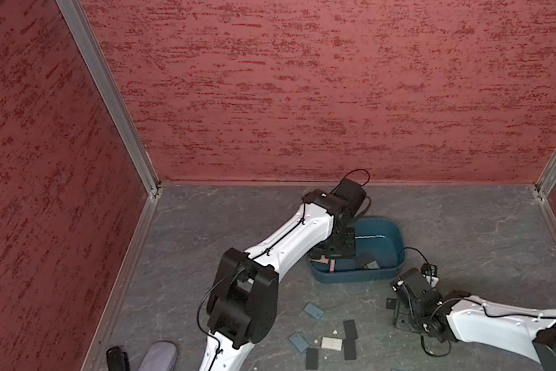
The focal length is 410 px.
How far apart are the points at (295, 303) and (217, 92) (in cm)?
55.7
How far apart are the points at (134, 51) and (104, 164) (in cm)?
28.0
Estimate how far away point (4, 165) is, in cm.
70.6
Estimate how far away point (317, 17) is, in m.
0.877
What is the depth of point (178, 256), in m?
1.077
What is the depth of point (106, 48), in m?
0.942
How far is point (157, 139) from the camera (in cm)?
114.6
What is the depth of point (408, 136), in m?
1.120
